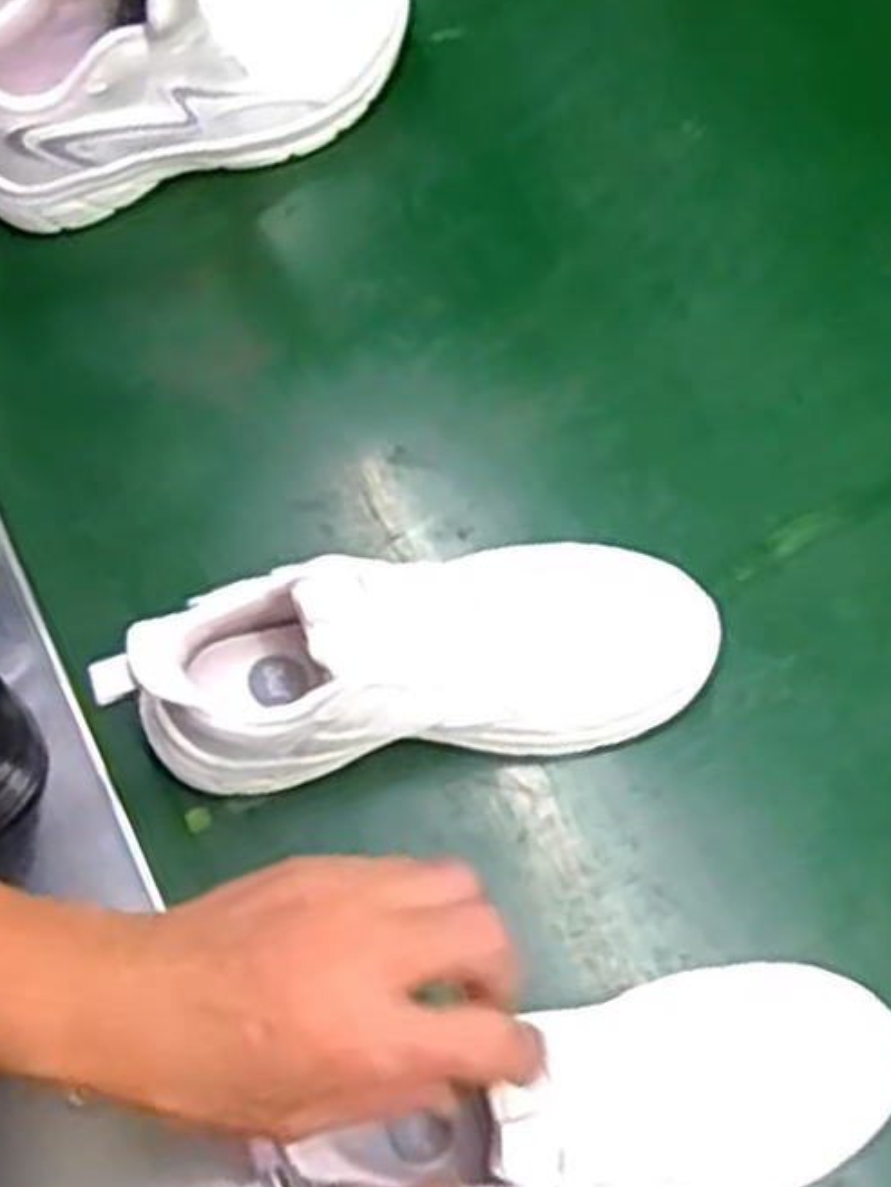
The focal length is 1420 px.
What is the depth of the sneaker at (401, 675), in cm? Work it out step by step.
Opposite edges: (94, 699), (720, 619)
True size across the line of sight: about 27.1 cm
Size in the image = sqrt((720 - 94)^2 + (699 - 619)^2) = 631 px
Distance = focal length * true size / size in the image = 1420 * 27.1 / 631 = 61.0 cm
